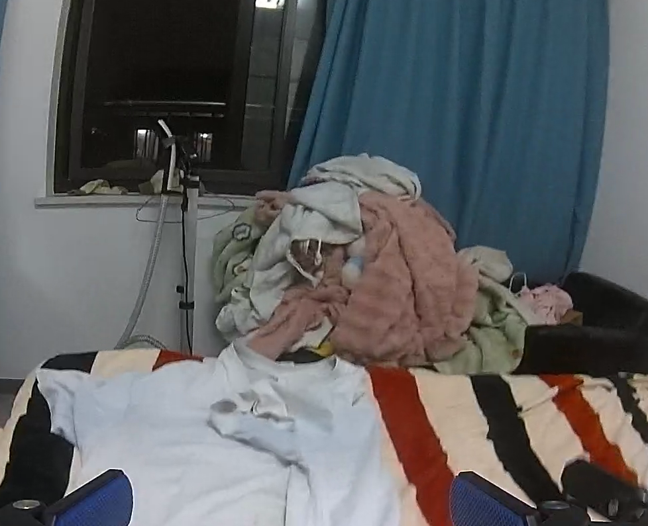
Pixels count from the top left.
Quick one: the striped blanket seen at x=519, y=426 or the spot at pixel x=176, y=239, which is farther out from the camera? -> the spot at pixel x=176, y=239
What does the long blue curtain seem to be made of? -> The curtain seems to be made of woven fabric.
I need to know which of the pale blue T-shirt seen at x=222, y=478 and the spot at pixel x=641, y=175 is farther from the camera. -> the spot at pixel x=641, y=175
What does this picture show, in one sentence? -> It shows a room at night with a pale T-shirt laid out on striped fabric in front of a large pile of soft blankets or clothes.
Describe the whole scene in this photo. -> A pale T-shirt lies spread out on a surface covered with cream, black and red striped fabric. Behind it is a big heap of pink, pale green and whitish blankets or clothes, next to a dark chair. A dark window and a blue curtain are at the back, and parts of a black and blue gripper show at the bottom edge.
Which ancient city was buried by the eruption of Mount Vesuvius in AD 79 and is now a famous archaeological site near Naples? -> The city was Pompeii.
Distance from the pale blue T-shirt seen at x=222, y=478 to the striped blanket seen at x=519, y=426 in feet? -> approx. 1.8 ft
